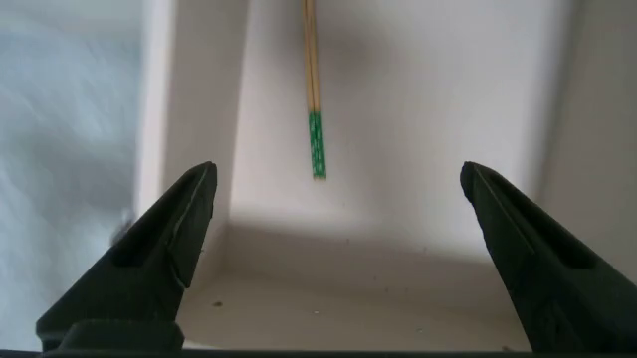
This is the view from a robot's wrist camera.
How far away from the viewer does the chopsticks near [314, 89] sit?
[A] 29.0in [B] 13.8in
B

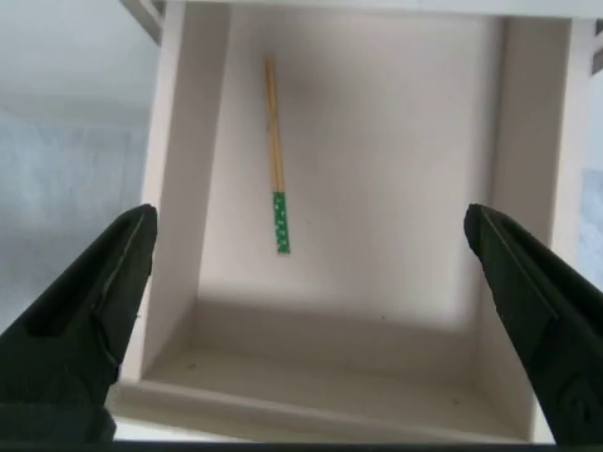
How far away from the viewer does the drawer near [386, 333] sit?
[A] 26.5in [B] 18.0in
B

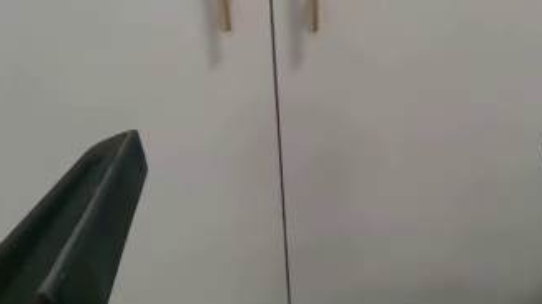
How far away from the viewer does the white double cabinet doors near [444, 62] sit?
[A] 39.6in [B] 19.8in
B

